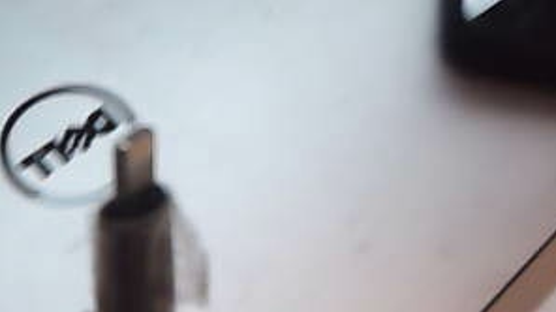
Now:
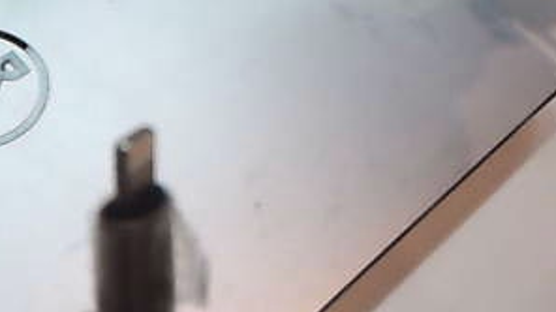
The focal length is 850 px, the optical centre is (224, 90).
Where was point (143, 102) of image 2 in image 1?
[236, 149]
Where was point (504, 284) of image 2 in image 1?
out of view
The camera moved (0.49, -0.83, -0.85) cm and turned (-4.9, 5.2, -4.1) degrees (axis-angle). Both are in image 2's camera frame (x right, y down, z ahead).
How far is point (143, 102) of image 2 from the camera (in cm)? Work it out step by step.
Same point in image 1: (236, 149)
Lens distortion: small
With the camera's turn undone = (236, 149) rotated by (4.9, -5.2, 4.1) degrees = (157, 74)
Disparity in y = 74 - 102 = -28 px
Pixels from centre = 74 - 90 = -16 px
Depth = (focal length × move down - pixels from centre × move ahead) / disparity = (850 × (-0.83) - (-16) × (-0.85)) / (-28) = (-705.5 - 13.6) / (-28) = -719.1 / (-28) = 25.7 cm
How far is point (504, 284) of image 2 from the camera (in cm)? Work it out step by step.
Same point in image 1: out of view, so can't triangulate
Depth by eye ≈ 27.1 cm
